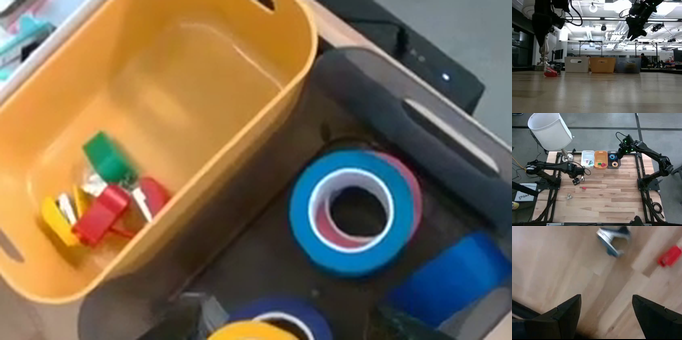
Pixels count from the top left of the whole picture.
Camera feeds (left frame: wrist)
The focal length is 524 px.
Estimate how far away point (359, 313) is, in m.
0.30
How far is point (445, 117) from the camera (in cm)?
24.1
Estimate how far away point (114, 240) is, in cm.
33.2
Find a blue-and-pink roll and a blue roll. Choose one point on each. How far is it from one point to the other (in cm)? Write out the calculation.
Blue-and-pink roll: at (352, 213), depth ~ 29.8 cm
Blue roll: at (451, 272), depth ~ 23.5 cm
Offset across the image ~ 4.3 cm
Depth offset = 29.8 - 23.5 = 6.3 cm
Total distance = sqrt(offset across the image**2 + depth offset**2) = sqrt(4.3**2 + 6.3**2) = 7.6 cm
